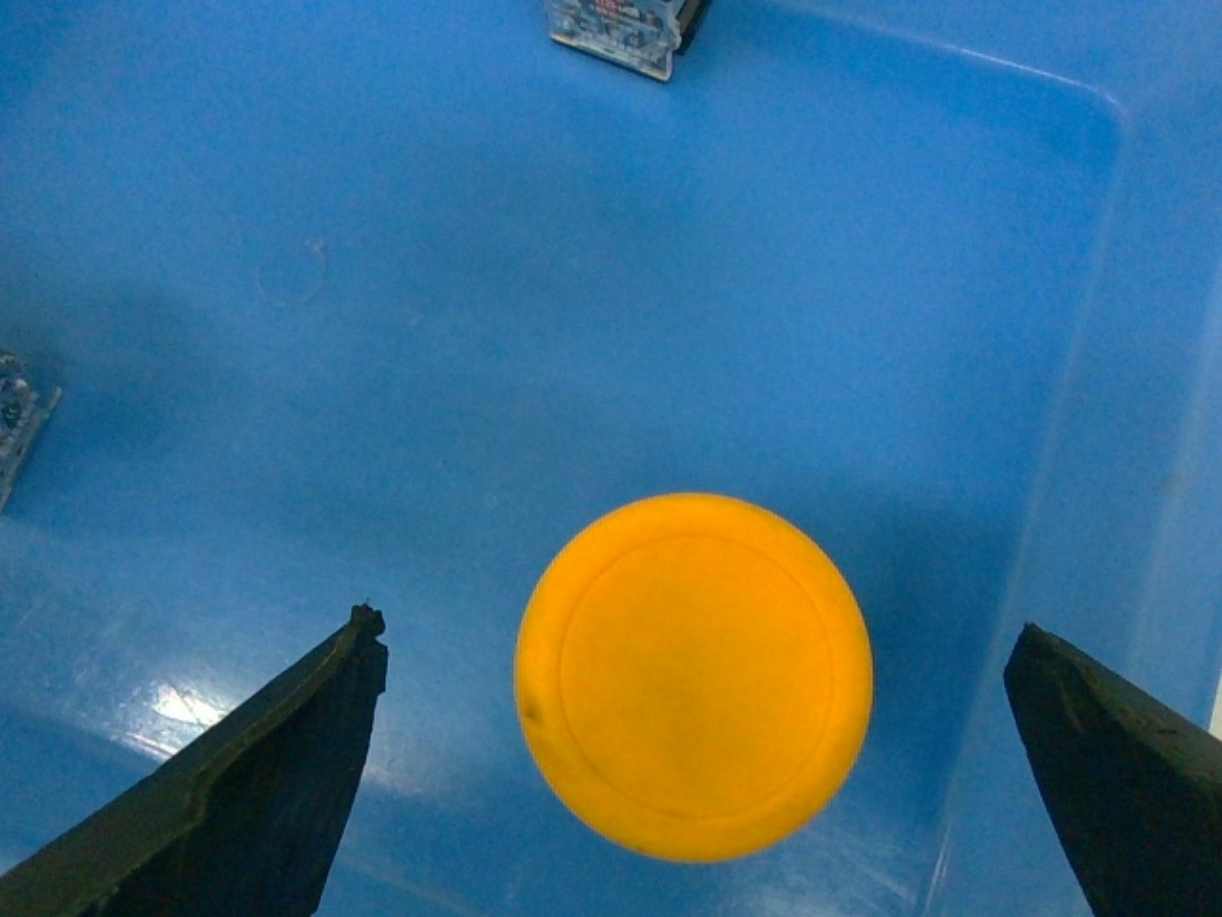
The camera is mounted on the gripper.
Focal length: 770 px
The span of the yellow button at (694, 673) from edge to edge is 38 millimetres.
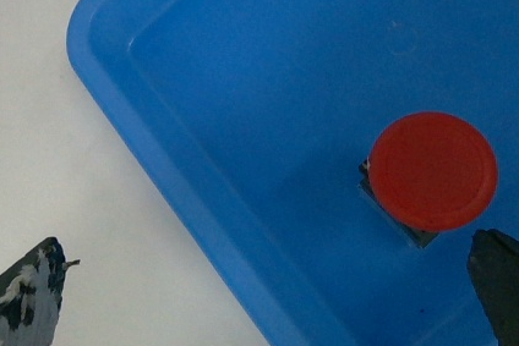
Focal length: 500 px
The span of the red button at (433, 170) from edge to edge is 38 millimetres.
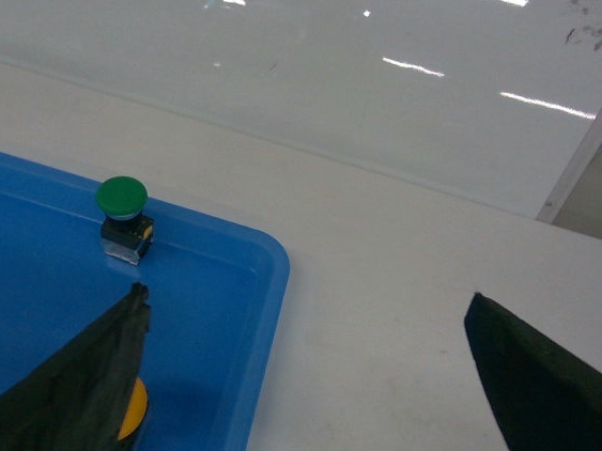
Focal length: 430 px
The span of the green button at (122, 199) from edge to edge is 37 millimetres.
